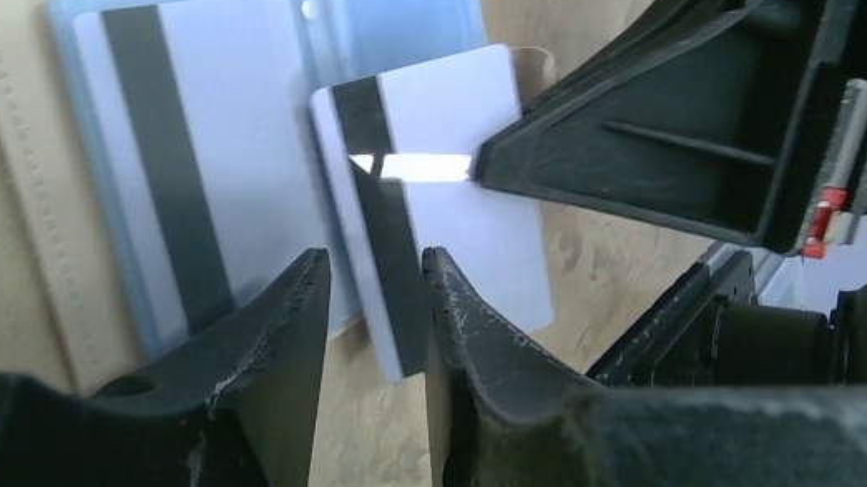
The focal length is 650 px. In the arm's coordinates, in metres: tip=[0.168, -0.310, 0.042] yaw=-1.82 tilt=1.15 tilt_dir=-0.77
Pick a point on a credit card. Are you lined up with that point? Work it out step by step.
Credit card: pixel (452, 231)
Going straight down, the gripper lands at: (287, 255)
Error right in the picture ≈ 0.036 m
Error up in the picture ≈ 0.006 m
Picture right, in the arm's axes = (cos(yaw), sin(yaw)) = (cos(-1.82), sin(-1.82)) = (-0.247, -0.969)
Picture up, in the arm's axes = (-sin(yaw), cos(yaw)) = (0.969, -0.247)
Move = error right × picture right + error up × picture up = 0.036 × (-0.247, -0.969) + 0.006 × (0.969, -0.247) = (-0.003, -0.036) m
New position = tip + move = (0.168, -0.310) + (-0.003, -0.036) = (0.165, -0.346) m
Distance to move = √((-0.003)² + (-0.036)²) = 0.036 m
Lined up (within 0.02 m)? 0.036 ≥ 0.02, so no
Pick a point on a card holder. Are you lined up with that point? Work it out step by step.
Card holder: pixel (24, 115)
Going straight down, the gripper lands at: (287, 255)
Error right in the picture ≈ -0.064 m
Error up in the picture ≈ 0.030 m
Picture right, in the arm's axes = (cos(yaw), sin(yaw)) = (cos(-1.82), sin(-1.82)) = (-0.247, -0.969)
Picture up, in the arm's axes = (-sin(yaw), cos(yaw)) = (0.969, -0.247)
Move = error right × picture right + error up × picture up = -0.064 × (-0.247, -0.969) + 0.030 × (0.969, -0.247) = (0.045, 0.055) m
New position = tip + move = (0.168, -0.310) + (0.045, 0.055) = (0.213, -0.255) m
Distance to move = √(0.045² + 0.055²) = 0.071 m
Lined up (within 0.02 m)? 0.071 ≥ 0.02, so no
